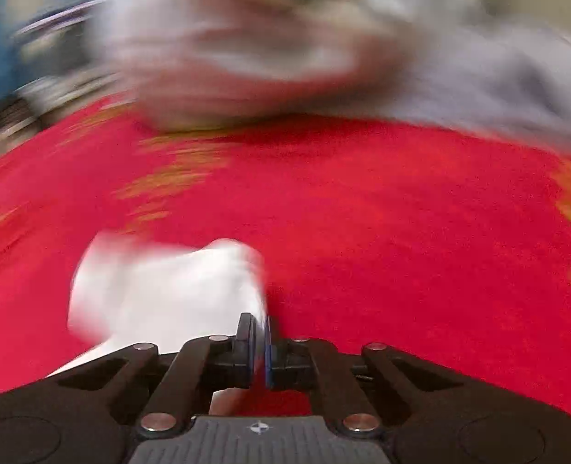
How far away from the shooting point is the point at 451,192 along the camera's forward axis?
0.259 m

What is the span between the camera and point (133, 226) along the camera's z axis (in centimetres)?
33.7

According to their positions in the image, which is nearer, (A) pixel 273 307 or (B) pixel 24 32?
(A) pixel 273 307

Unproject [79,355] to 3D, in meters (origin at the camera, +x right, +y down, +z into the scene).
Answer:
(-0.142, 0.086, 0.199)

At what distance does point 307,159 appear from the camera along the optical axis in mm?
361

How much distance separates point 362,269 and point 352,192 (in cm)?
9.4

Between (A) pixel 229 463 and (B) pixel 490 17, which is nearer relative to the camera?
(A) pixel 229 463

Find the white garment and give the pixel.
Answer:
[168, 287]

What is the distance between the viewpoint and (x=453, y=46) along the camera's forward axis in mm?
357

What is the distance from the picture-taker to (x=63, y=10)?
1.297 meters

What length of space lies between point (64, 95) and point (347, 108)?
1.696 meters

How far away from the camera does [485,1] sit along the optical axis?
33.6 cm

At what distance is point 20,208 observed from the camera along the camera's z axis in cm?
48.5

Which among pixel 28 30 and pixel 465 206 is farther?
pixel 28 30

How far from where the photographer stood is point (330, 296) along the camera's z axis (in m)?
0.205

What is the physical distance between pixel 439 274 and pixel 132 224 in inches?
11.65

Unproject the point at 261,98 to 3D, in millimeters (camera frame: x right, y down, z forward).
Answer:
(-28, -168, 411)

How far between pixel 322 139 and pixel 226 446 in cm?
37.7
